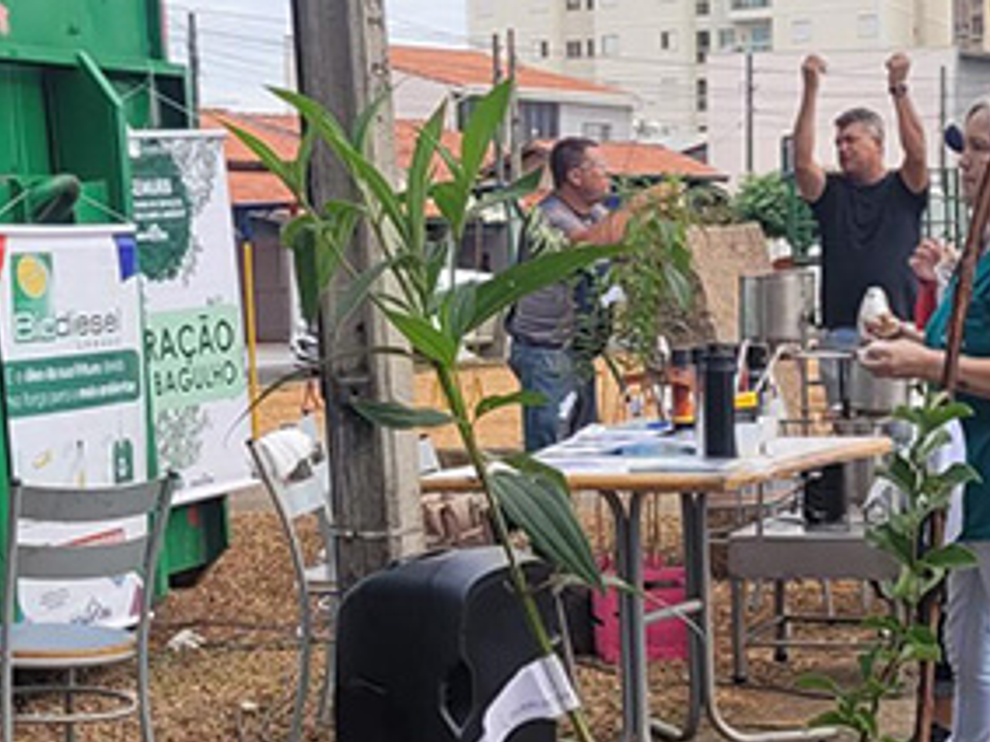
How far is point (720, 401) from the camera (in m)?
7.297
